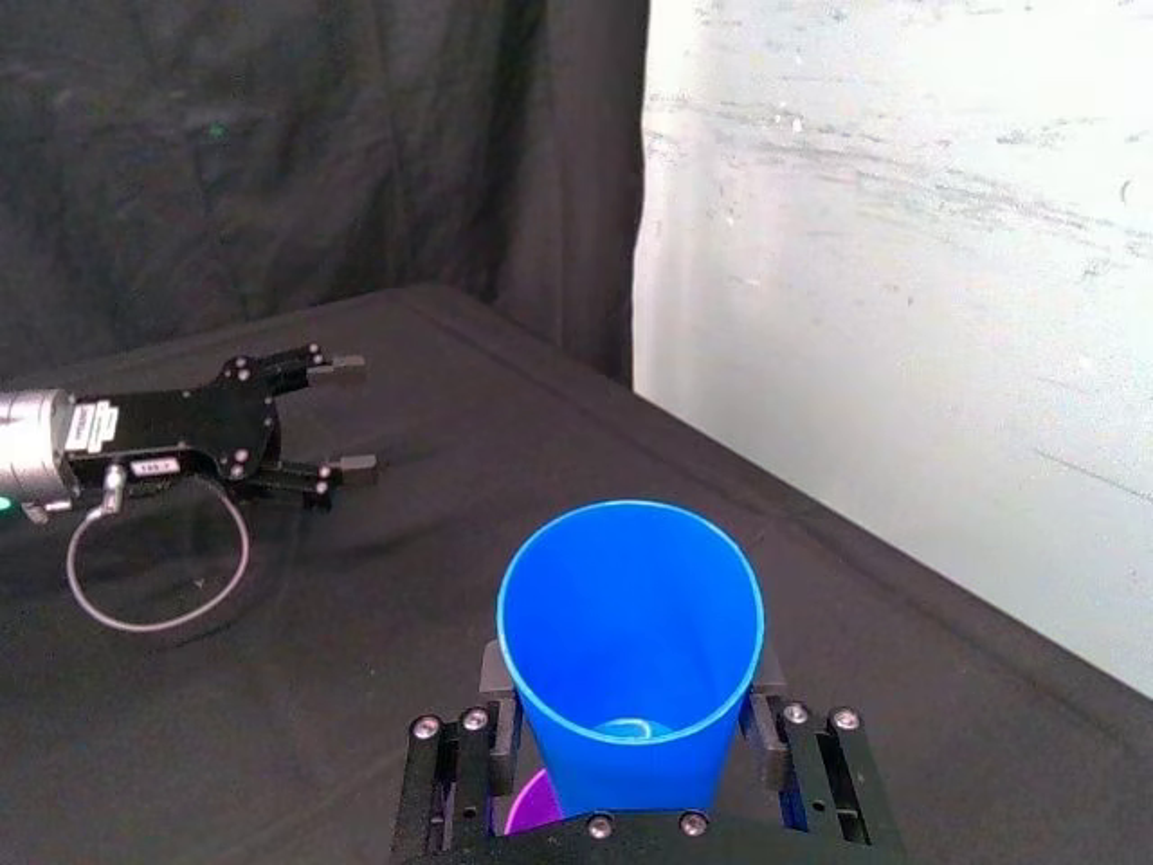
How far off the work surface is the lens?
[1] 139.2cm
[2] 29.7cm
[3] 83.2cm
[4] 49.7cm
[2] 29.7cm
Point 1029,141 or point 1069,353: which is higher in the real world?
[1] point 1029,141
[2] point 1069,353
[1] point 1029,141
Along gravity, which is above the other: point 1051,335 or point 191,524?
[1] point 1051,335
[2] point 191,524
[1] point 1051,335
